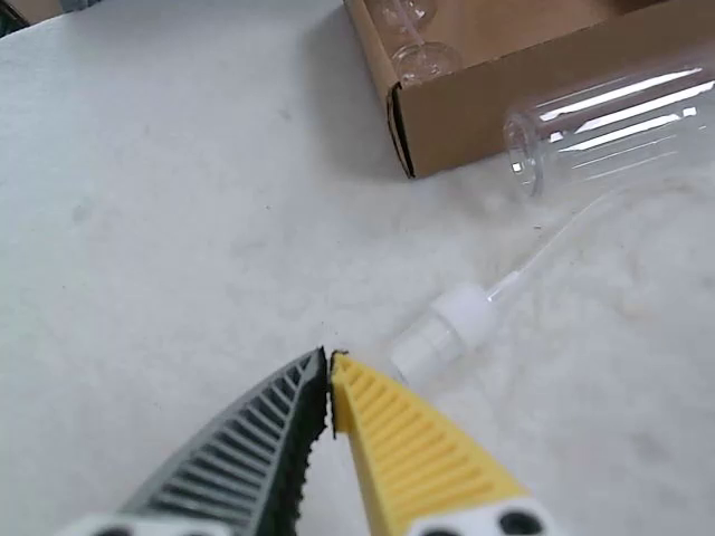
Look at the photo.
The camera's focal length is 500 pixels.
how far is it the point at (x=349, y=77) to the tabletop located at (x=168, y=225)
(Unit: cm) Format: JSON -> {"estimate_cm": 14.9}
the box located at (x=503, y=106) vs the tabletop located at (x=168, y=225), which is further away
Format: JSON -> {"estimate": "tabletop"}
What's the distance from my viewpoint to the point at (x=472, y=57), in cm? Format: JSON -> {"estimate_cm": 31.2}
